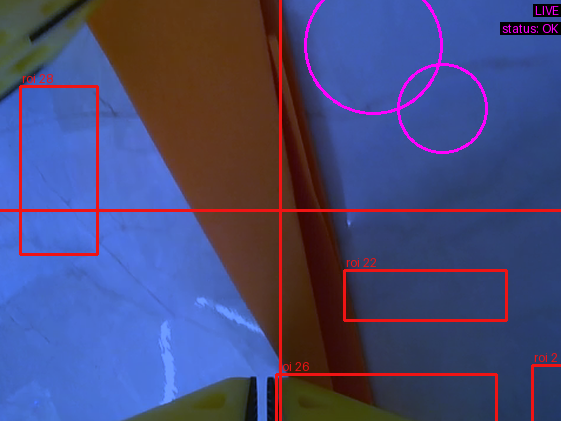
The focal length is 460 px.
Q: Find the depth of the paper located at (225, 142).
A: Approximately 77mm.
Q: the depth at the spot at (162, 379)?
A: Approximately 131mm.
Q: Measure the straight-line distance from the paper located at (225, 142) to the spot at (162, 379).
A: Approximately 84mm.
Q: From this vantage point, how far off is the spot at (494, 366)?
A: Approximately 70mm.
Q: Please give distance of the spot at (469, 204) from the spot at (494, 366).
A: Approximately 26mm.
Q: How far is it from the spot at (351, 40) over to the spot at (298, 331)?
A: Approximately 48mm.
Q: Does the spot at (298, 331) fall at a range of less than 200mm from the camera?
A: Yes.
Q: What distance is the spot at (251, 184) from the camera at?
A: Approximately 76mm.
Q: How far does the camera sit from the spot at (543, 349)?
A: Approximately 65mm.
